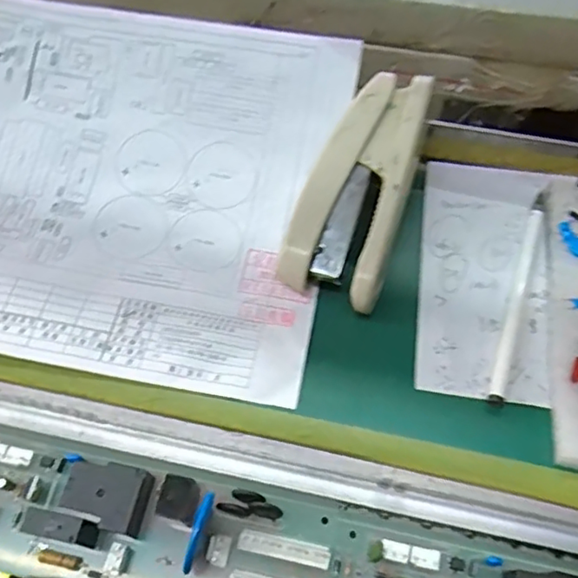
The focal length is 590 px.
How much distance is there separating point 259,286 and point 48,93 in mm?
168

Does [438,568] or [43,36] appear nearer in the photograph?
[438,568]

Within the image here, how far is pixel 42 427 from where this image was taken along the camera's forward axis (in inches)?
11.03

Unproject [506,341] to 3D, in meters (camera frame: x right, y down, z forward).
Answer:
(0.105, 0.025, 0.287)

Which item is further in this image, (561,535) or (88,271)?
(88,271)

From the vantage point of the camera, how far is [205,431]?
0.270 m

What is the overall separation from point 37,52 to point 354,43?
181 mm

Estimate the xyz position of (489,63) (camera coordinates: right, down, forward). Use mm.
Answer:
(131, -148, 389)

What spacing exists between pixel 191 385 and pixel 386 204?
126 mm

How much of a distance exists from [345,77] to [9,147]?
0.632 feet

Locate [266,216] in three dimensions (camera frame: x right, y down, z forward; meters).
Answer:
(-0.013, -0.040, 0.325)

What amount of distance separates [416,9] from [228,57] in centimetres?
12.2

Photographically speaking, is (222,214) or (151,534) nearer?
(151,534)

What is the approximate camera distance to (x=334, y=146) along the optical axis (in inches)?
11.65

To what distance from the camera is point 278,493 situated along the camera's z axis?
268mm

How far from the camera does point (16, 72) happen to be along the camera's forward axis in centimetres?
34.2

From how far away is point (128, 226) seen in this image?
0.322 meters

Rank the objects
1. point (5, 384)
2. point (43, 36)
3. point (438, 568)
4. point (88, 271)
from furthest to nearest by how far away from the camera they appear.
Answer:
point (43, 36) > point (88, 271) > point (5, 384) > point (438, 568)

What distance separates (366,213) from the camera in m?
0.289

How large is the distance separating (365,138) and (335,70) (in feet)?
0.175

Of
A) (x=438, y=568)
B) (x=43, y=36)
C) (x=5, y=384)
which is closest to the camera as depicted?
(x=438, y=568)

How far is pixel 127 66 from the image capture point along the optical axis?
33.5cm

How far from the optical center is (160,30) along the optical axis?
33.3 cm
